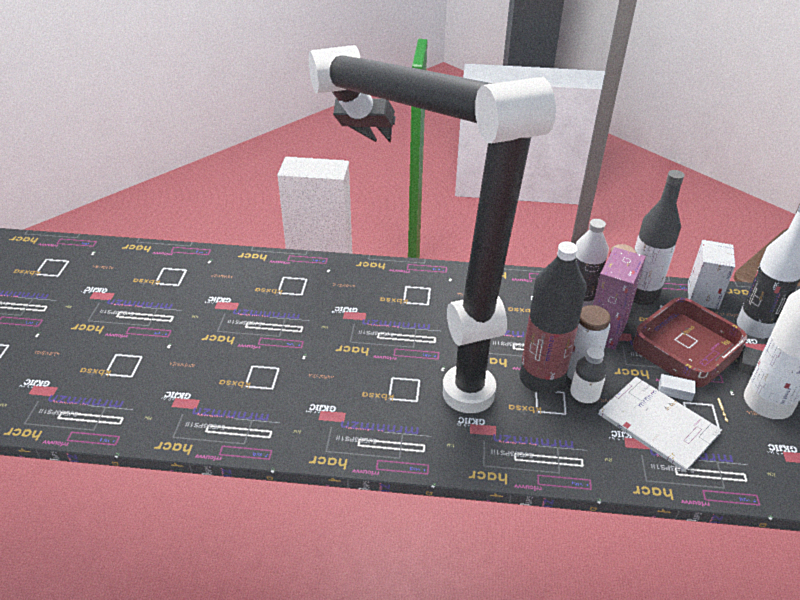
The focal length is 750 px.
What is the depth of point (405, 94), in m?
1.124
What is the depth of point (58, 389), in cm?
140.0
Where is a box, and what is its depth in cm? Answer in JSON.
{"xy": [618, 290], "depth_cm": 140.6}
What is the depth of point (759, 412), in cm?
137.1
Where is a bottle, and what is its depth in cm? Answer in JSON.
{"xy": [553, 322], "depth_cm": 128.7}
